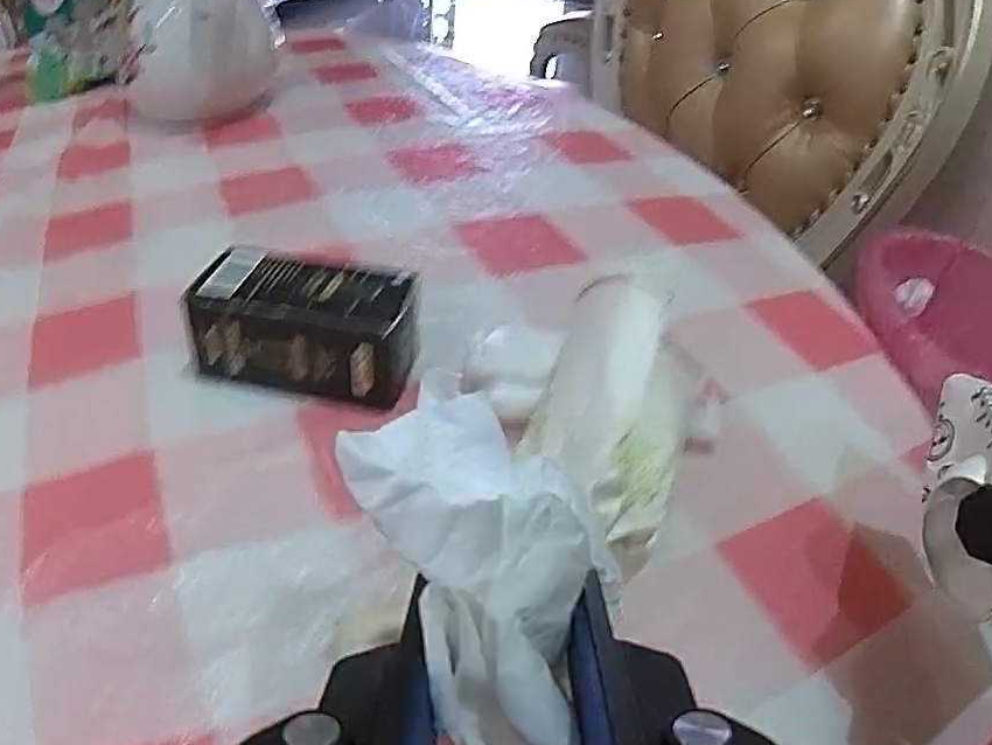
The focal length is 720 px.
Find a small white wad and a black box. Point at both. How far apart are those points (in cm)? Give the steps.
Small white wad: pixel (511, 359), depth ≈ 25.7 cm
Black box: pixel (302, 336), depth ≈ 25.0 cm
Offset across the image ≈ 7.6 cm
Depth offset = 25.7 - 25.0 = 0.7 cm
Distance = √(offset across the image² + depth offset²) = √(7.6² + 0.7²) = 7.6 cm
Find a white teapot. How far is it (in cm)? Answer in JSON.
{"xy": [201, 33], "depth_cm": 40.7}
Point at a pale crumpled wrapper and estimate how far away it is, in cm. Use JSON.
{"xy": [628, 399], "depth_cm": 20.1}
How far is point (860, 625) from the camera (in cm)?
21.3
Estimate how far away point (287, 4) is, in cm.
403.9
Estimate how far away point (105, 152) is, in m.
0.438
